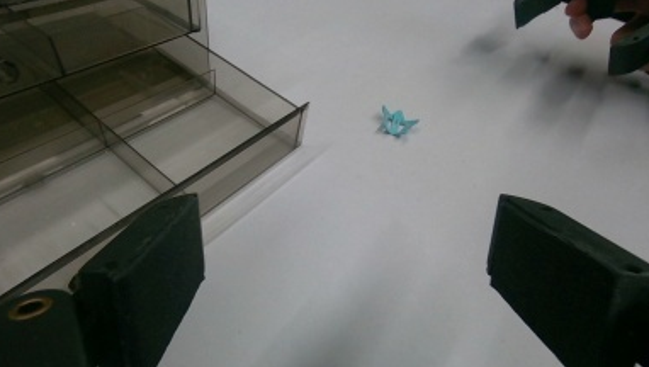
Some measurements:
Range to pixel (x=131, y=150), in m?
0.164 metres.
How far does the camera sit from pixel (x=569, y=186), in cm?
23.0 centimetres.
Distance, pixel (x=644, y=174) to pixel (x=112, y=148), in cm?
32.9 centimetres.
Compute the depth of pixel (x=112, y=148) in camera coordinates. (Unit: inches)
7.1 inches.
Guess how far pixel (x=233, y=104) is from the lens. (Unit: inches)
8.7 inches.
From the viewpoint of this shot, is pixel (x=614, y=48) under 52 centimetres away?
Yes.
